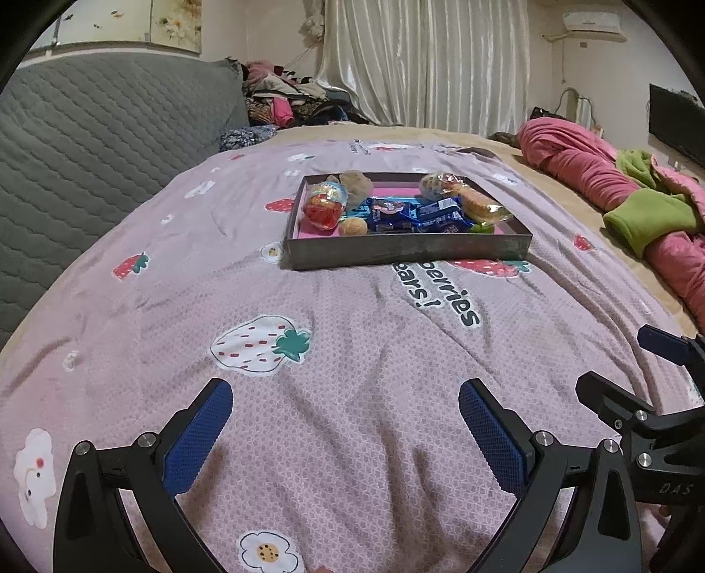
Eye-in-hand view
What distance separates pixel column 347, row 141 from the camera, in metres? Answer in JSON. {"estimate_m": 0.79}
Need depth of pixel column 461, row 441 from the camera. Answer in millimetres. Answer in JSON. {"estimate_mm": 131}
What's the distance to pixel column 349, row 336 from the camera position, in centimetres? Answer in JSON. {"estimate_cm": 21}
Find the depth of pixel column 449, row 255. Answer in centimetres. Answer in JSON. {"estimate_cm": 29}
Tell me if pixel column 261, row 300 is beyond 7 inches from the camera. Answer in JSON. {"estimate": true}
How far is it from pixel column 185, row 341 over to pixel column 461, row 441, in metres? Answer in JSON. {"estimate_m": 0.21}
